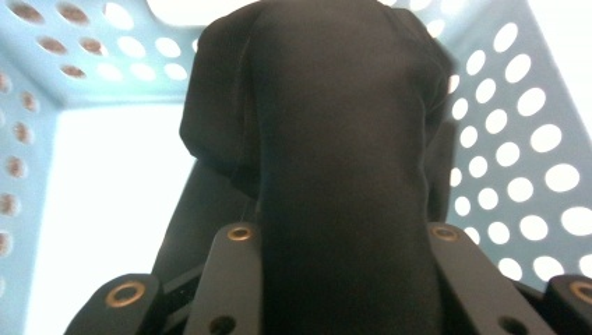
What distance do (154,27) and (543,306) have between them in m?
0.15

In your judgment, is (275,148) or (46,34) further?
(46,34)

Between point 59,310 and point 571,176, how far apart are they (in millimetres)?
199

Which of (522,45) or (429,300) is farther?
(522,45)

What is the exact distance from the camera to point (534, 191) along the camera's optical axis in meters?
0.12

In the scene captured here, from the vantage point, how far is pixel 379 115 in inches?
3.08

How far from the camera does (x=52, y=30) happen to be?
11.3cm

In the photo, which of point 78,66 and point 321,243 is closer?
point 321,243

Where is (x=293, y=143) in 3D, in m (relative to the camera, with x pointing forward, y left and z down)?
(0.076, 0.001, -0.006)

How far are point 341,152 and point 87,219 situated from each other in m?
0.12

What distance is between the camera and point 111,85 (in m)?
0.14

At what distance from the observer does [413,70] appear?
0.293ft

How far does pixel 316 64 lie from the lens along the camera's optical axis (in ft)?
0.27

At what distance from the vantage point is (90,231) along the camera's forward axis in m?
0.13

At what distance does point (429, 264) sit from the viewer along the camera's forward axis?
0.07m

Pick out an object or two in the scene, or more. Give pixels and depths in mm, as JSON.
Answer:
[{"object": "black cloth", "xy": [342, 138], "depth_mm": 74}, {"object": "basket wall", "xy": [503, 138], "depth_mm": 127}]

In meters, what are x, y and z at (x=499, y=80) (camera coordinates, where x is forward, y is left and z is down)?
(0.126, -0.085, -0.037)

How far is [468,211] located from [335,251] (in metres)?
0.11
